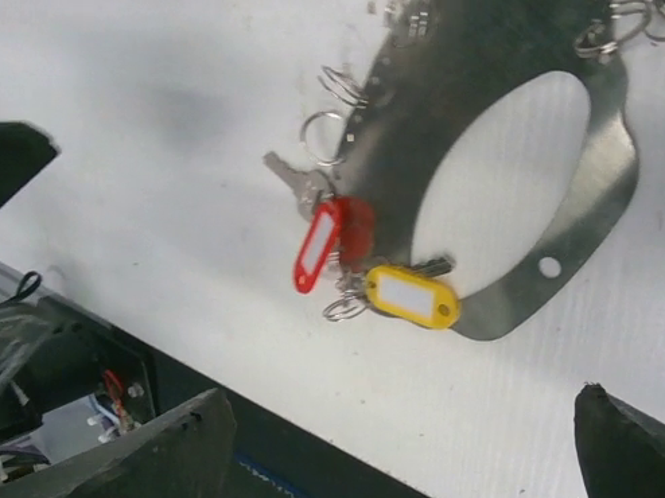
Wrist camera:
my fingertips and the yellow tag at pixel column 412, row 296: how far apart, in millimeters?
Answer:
about 121 mm
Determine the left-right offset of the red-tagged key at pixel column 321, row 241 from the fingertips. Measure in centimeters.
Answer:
4 cm left
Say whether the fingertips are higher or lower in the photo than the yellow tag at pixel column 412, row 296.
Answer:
lower
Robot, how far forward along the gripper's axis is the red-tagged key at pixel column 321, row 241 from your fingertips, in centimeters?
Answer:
about 13 cm
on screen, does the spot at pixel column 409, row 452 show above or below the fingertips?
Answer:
below
